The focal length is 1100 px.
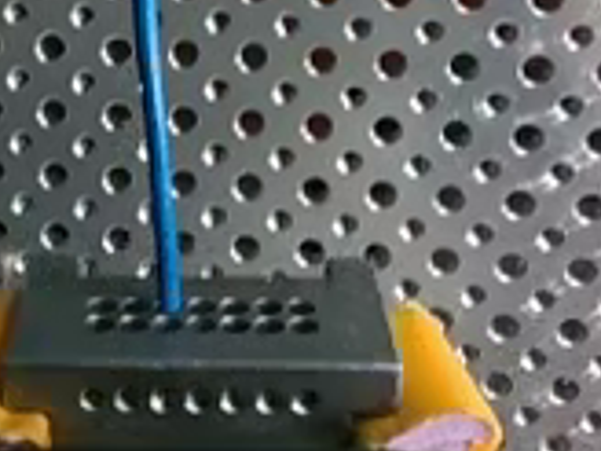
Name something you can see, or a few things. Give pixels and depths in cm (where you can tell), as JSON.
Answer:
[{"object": "blue cable", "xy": [148, 16]}, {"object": "dark grey connector", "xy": [203, 339], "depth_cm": 11.6}]

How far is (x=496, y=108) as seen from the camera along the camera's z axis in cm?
32.6

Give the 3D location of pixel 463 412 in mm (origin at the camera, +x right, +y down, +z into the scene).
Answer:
(17, 19, 117)

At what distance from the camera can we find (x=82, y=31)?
31.7 cm

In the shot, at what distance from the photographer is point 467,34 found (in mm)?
315

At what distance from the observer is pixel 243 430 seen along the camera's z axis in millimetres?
117

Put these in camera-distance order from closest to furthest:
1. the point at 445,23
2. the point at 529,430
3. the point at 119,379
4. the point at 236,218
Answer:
the point at 119,379 → the point at 445,23 → the point at 236,218 → the point at 529,430

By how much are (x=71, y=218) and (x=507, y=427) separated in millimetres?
153

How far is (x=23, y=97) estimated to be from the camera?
0.325 meters

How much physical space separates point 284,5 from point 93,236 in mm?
94

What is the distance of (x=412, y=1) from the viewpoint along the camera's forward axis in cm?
31.2

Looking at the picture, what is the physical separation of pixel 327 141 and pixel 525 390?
0.102 m

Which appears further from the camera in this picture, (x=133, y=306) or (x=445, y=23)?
(x=445, y=23)

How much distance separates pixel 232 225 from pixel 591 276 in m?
0.109

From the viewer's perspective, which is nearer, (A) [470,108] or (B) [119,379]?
(B) [119,379]

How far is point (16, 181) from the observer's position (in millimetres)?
335

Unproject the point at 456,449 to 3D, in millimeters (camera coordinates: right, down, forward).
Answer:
(16, 23, 117)

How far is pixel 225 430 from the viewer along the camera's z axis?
0.117 m
